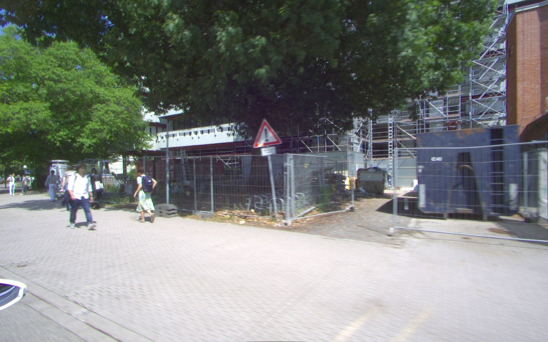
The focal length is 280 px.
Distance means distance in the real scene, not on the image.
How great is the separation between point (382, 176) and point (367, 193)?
4.73 feet

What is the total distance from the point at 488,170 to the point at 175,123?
41.6 metres

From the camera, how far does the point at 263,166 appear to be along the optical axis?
17.3 meters

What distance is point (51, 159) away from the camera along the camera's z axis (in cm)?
2634

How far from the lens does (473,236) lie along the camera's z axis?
583 cm

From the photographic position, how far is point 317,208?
413 inches

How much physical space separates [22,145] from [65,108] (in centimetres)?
514

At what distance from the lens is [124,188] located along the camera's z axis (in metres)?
17.2

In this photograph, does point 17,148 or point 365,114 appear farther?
point 17,148

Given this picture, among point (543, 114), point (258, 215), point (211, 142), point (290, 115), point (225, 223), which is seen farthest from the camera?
point (211, 142)

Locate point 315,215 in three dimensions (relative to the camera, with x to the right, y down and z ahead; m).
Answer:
(1.40, 1.27, 9.53)

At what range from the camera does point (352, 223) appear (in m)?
8.23

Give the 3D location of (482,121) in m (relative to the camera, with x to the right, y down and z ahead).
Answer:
(24.16, -6.09, 32.53)

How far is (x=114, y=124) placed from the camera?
28676mm

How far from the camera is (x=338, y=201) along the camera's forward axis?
498 inches

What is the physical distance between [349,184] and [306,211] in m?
14.2

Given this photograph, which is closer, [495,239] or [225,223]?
[495,239]

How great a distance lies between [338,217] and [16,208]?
1287 cm

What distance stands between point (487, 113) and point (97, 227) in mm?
45274

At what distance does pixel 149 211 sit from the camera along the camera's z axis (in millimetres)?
8350

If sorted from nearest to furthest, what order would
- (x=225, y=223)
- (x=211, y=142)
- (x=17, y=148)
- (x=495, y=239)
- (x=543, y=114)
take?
1. (x=495, y=239)
2. (x=225, y=223)
3. (x=543, y=114)
4. (x=17, y=148)
5. (x=211, y=142)

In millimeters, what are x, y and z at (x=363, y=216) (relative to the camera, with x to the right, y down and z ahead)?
(2951, 1294, 9319)

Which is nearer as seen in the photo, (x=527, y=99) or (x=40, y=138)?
(x=527, y=99)
